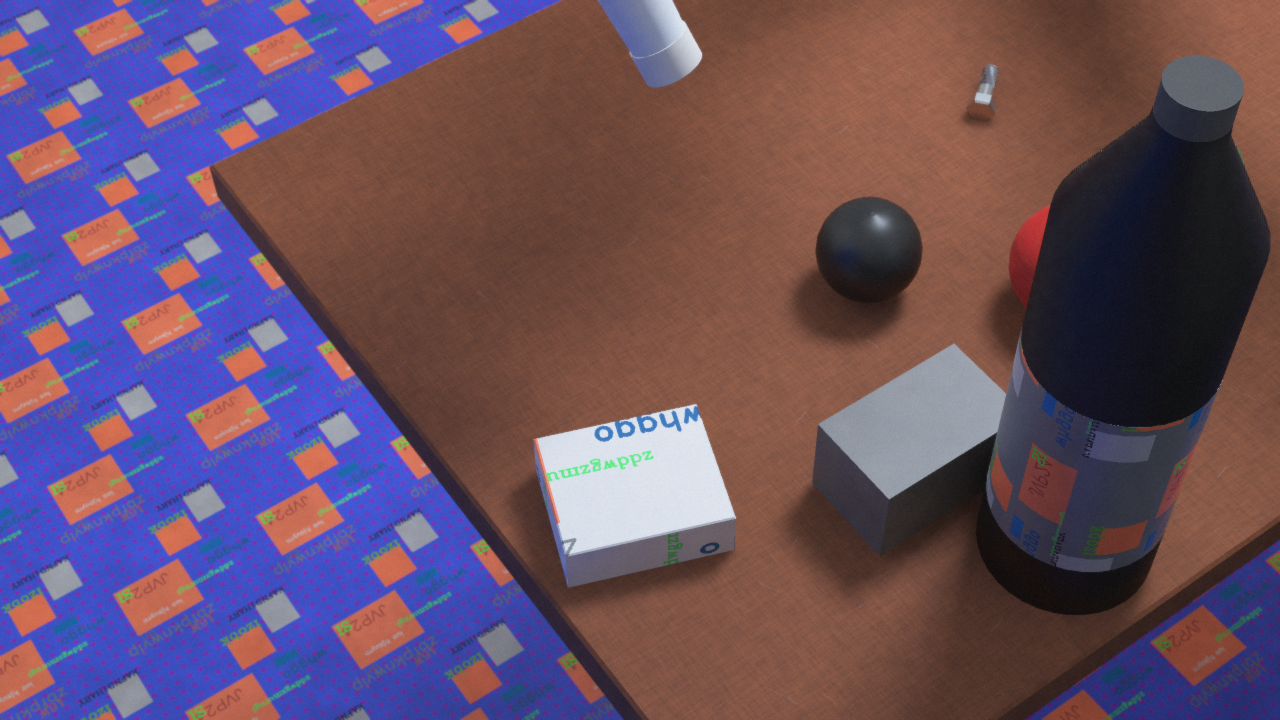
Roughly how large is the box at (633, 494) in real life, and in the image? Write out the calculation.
Real span ≈ 8.8 cm
Edges: (548, 514), (720, 474)
Span in pixels = √((720 − 548)² + (514 − 474)²) = 177 px
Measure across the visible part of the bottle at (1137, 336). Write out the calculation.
Real span ≈ 8.6 cm
Edges: (1029, 296), (1225, 370)
Span in pixels = √((1225 − 1029)² + (370 − 296)²) = 210 px
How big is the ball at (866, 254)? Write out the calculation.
Real span ≈ 5.7 cm
Edges: (845, 297), (892, 202)
Span in pixels = √((892 − 845)² + (297 − 202)²) = 106 px
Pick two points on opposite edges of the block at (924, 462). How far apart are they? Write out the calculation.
Real span ≈ 7.2 cm
Edges: (878, 389), (953, 508)
Span in pixels = √((953 − 878)² + (508 − 389)²) = 141 px
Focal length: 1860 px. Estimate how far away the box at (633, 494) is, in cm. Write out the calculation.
Depth = focal length × real span ÷ span in pixels = 1860 × 8.8 ÷ 177 = 92.5 cm
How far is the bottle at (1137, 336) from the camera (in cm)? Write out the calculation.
Depth = focal length × real span ÷ span in pixels = 1860 × 8.6 ÷ 210 = 76.2 cm
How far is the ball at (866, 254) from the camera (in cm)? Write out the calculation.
Depth = focal length × real span ÷ span in pixels = 1860 × 5.7 ÷ 106 = 100.0 cm
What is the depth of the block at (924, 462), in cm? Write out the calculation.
Depth = focal length × real span ÷ span in pixels = 1860 × 7.2 ÷ 141 = 95.0 cm
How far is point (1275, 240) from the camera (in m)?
1.05
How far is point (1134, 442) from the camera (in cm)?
79.2
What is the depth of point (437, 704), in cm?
172.8
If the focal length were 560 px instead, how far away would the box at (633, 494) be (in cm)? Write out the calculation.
Depth = focal length × real span ÷ span in pixels = 560 × 8.8 ÷ 177 = 27.8 cm
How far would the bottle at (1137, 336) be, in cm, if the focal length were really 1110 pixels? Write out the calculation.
Depth = focal length × real span ÷ span in pixels = 1110 × 8.6 ÷ 210 = 45.5 cm
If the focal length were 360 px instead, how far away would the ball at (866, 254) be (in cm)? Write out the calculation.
Depth = focal length × real span ÷ span in pixels = 360 × 5.7 ÷ 106 = 19.4 cm
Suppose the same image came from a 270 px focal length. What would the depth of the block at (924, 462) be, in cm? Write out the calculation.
Depth = focal length × real span ÷ span in pixels = 270 × 7.2 ÷ 141 = 13.8 cm
